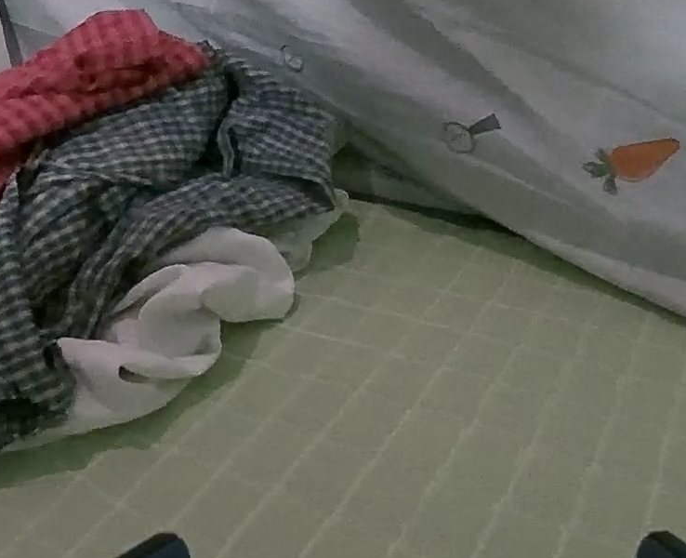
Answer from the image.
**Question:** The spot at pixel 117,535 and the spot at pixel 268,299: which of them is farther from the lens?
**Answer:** spot at pixel 268,299

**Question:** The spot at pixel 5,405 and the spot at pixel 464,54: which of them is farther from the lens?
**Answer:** spot at pixel 464,54

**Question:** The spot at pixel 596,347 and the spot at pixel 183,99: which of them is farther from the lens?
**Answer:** spot at pixel 183,99

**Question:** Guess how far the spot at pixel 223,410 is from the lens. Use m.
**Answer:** 0.436

